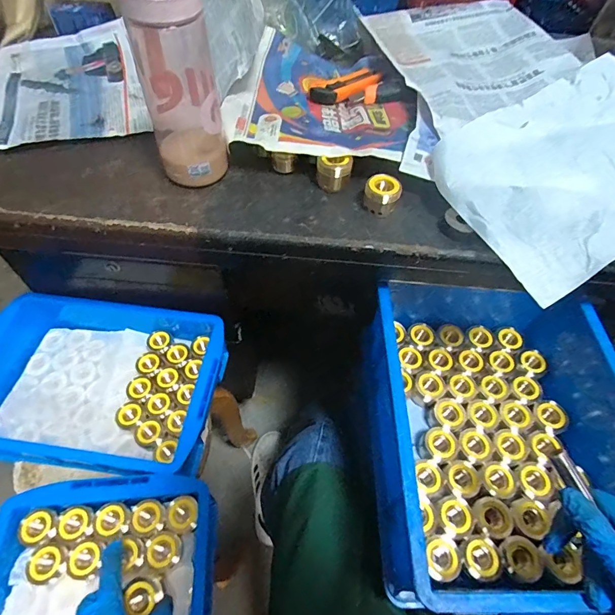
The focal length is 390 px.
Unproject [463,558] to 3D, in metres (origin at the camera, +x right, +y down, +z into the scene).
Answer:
(0.160, 0.258, 0.400)

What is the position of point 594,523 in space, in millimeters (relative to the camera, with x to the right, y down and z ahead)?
(220, 165, 299)

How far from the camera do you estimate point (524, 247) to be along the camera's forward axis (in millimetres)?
399

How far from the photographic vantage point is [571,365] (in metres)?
0.51

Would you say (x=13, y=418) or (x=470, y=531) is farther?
(x=13, y=418)

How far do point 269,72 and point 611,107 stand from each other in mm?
423

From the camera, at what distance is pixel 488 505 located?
1.419 ft

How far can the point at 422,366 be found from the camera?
0.53 meters

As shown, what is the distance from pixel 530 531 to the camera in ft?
1.36

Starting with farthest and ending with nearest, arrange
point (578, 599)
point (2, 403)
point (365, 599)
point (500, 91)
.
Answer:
point (2, 403), point (500, 91), point (365, 599), point (578, 599)

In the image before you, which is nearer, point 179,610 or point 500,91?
point 179,610

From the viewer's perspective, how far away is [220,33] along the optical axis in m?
0.55

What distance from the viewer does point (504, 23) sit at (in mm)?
597

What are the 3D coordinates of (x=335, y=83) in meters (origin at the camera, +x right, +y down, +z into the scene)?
(0.039, -0.307, 0.535)

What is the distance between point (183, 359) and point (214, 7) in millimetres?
522

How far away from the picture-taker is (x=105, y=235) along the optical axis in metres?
0.42

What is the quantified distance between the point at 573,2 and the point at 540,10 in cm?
4.7

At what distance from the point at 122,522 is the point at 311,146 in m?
0.50

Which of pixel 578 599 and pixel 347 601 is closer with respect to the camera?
pixel 578 599

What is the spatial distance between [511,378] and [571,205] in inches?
9.05

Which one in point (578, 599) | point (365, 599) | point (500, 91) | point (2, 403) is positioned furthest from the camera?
point (2, 403)

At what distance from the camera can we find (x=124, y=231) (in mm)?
421

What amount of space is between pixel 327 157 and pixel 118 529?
0.50 meters
